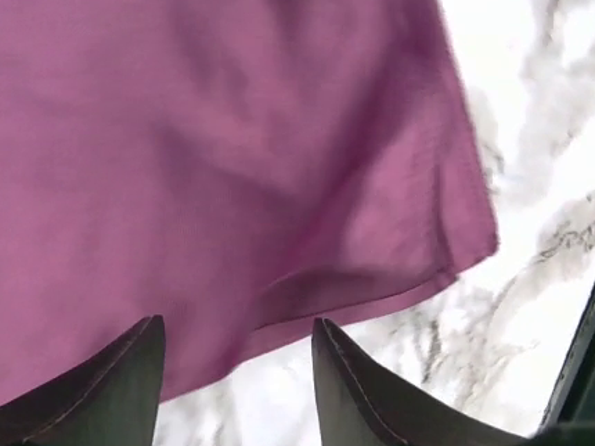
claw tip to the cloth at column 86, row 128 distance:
103 mm.
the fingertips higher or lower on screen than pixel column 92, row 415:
Higher.
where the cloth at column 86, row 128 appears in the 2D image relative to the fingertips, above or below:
Above.
